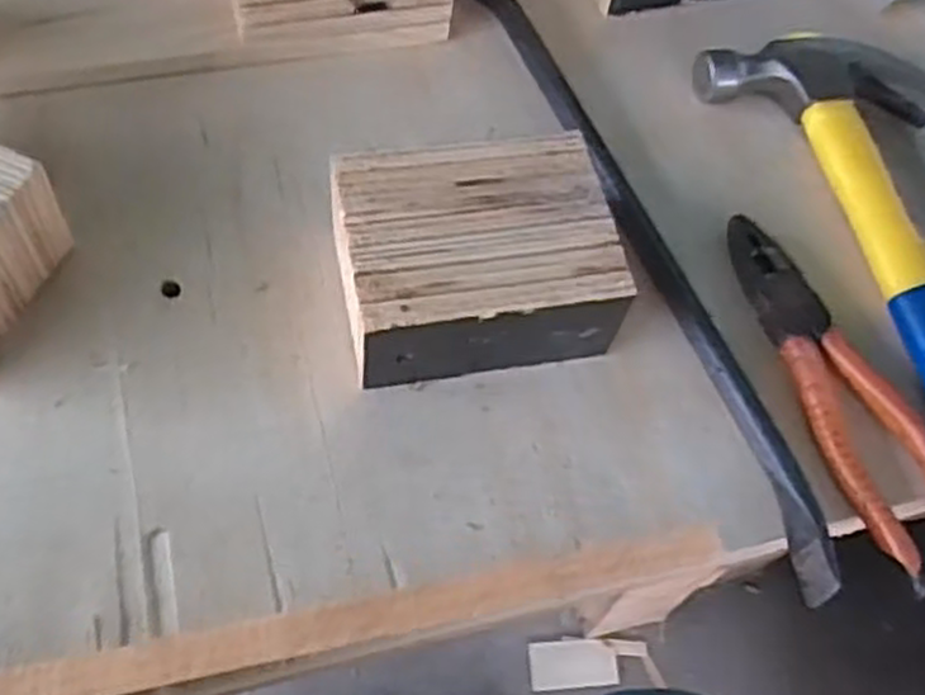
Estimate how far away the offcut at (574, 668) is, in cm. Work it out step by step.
Edges: (529, 668), (617, 660)
True size: about 9.5 cm
Size in the image = sqrt((617 - 529)^2 + (668 - 660)^2) = 88 px
Focal length: about 960 px
Distance = focal length * true size / size in the image = 960 * 9.5 / 88 = 103.6 cm
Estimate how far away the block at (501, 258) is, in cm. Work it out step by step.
Edges: (340, 278), (620, 237)
True size: about 13.2 cm
Size in the image = sqrt((620 - 340)^2 + (278 - 237)^2) = 283 px
Distance = focal length * true size / size in the image = 960 * 13.2 / 283 = 44.8 cm
